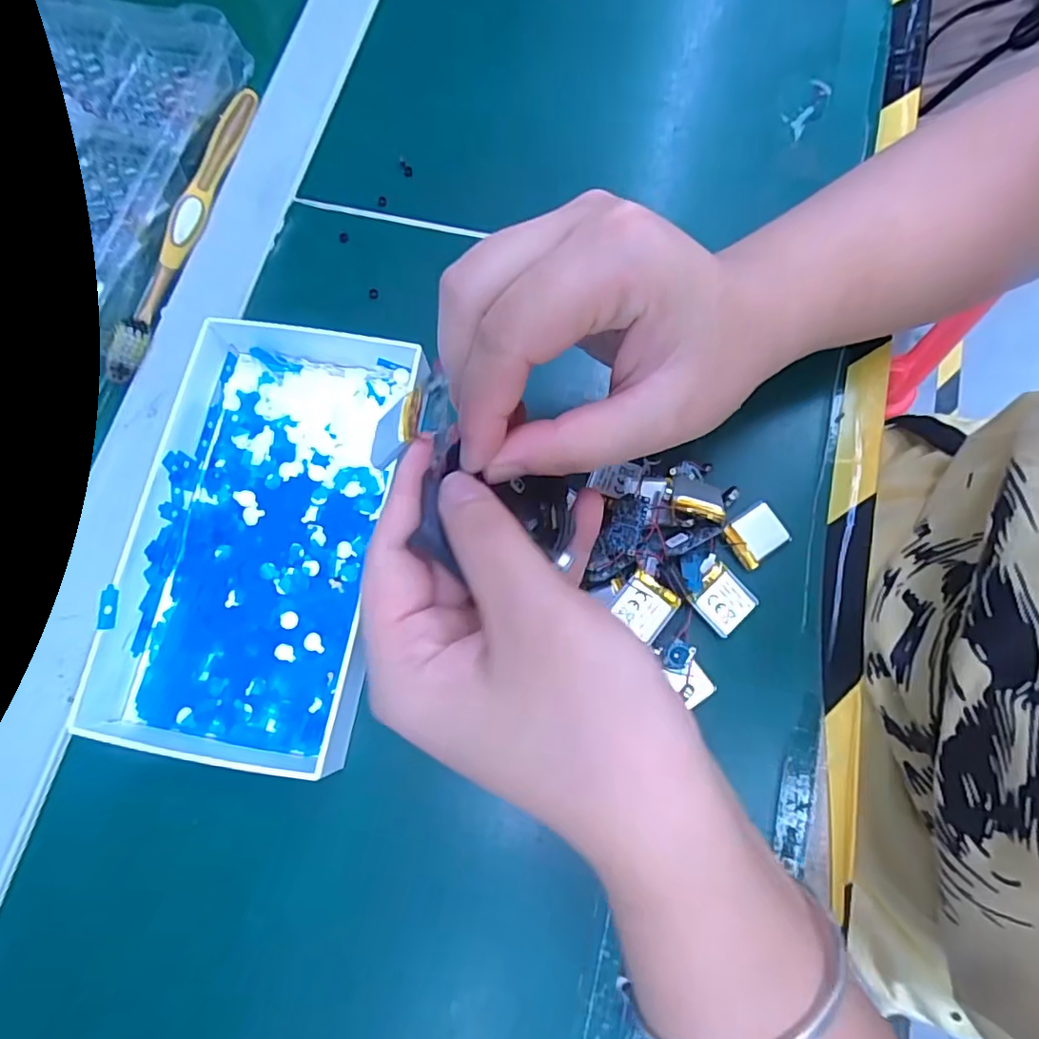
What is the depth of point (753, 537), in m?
0.240
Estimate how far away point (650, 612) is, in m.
0.223
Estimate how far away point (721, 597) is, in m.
0.233
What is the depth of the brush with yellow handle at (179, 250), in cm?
29.4
